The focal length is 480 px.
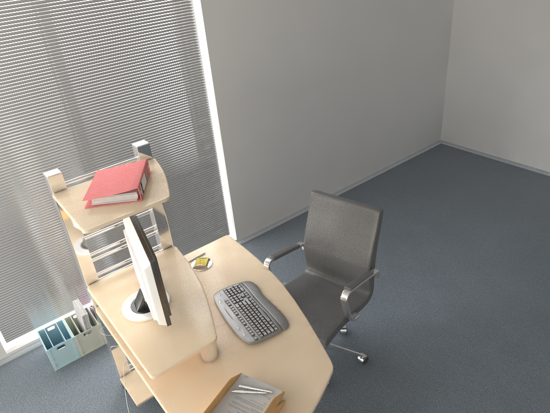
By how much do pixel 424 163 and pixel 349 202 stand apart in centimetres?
299

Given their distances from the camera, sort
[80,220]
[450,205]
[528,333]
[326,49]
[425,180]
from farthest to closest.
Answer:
[425,180] > [450,205] > [326,49] > [528,333] > [80,220]

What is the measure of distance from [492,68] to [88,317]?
15.2ft

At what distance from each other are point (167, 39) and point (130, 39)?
0.89ft

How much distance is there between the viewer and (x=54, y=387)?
3169mm

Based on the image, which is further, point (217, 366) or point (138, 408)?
point (138, 408)

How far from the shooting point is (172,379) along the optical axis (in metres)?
2.23

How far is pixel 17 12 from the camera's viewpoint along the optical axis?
9.09 ft

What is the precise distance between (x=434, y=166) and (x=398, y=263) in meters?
1.88

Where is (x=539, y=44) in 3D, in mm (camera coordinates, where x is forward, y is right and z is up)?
(4633, 2573, 1570)

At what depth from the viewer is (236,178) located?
163 inches

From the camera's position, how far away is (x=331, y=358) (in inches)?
125

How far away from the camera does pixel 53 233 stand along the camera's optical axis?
11.1ft

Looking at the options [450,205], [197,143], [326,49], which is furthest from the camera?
[450,205]

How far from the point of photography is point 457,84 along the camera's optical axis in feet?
18.0

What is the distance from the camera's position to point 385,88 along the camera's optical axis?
495 centimetres

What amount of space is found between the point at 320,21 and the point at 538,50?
7.39 ft

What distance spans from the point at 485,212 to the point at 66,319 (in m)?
3.75

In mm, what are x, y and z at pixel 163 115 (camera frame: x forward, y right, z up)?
(3572, -840, 679)

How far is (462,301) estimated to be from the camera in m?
3.53

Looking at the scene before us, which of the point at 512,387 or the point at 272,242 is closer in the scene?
the point at 512,387

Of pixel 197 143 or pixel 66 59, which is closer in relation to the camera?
pixel 66 59

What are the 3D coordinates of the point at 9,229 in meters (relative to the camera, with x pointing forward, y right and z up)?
(3.18, -1.77, -0.15)
